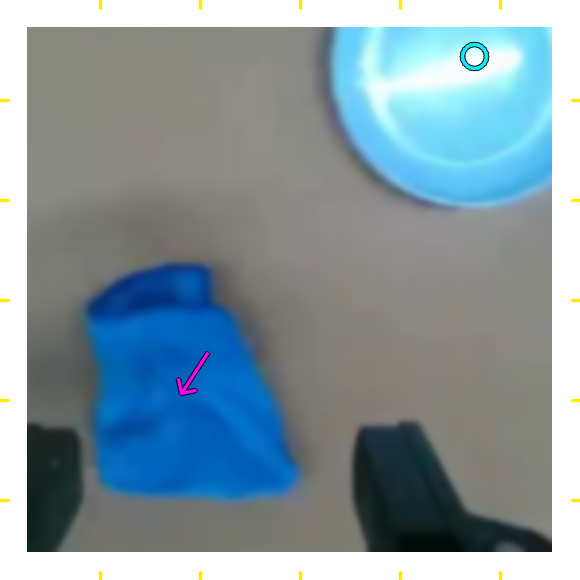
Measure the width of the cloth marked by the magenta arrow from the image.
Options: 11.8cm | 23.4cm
11.8cm

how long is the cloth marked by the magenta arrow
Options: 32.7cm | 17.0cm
17.0cm

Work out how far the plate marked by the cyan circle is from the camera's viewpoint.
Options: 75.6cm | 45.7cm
45.7cm

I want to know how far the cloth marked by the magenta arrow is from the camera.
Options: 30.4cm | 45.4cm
45.4cm

